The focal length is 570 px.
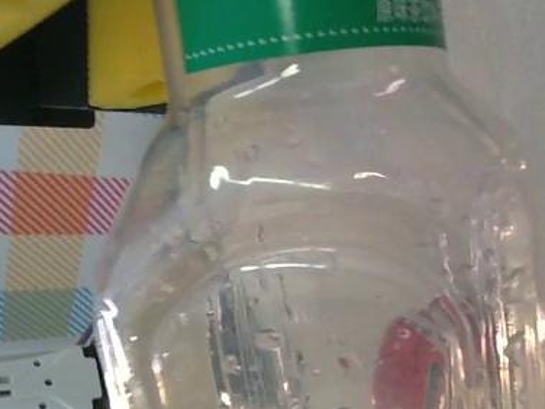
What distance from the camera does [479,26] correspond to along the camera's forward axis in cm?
33.1

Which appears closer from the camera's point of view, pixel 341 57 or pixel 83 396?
pixel 341 57

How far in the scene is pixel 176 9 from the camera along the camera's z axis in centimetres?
7.5

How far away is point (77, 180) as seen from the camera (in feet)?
2.404

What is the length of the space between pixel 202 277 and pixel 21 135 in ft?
2.183

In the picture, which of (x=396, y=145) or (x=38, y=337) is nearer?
(x=396, y=145)

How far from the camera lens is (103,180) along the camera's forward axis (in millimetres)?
749

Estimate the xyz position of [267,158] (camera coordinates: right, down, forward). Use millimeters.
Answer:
(0, -5, 71)

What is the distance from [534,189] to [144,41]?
236 mm

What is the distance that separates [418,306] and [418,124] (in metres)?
0.022

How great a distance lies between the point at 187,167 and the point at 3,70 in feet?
0.256

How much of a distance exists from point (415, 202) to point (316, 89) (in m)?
0.018

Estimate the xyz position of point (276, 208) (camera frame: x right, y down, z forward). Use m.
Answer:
(0.001, 0.001, 0.069)

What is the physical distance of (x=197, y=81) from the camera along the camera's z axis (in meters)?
0.074

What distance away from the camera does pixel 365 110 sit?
0.226 ft

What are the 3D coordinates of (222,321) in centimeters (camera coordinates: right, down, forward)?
(-0.6, 1.4, 7.1)

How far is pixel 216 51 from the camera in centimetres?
7.1

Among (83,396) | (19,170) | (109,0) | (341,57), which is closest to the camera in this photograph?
(341,57)

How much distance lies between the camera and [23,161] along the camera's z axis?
692 millimetres

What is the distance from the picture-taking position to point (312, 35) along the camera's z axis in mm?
66

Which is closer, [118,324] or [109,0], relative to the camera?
[118,324]

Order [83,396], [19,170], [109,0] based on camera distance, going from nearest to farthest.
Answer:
1. [109,0]
2. [83,396]
3. [19,170]
